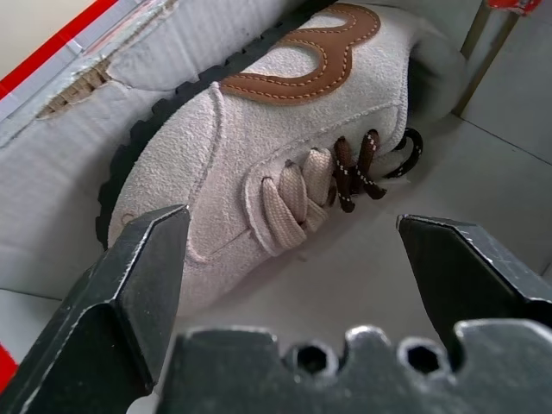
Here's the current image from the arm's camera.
Tell me if the shoes at [285, 155] is nearer to the camera than 9.6 inches.
A: Yes B: No
A
What's the distance to the surface at [517, 47] from the camera position?
A: 7.9 inches B: 12.0 inches C: 5.2 inches D: 3.4 inches
C
I'm trying to tell which is farther from the camera, the surface at [388, 183] or the surface at [369, 125].
A: the surface at [388, 183] B: the surface at [369, 125]
A
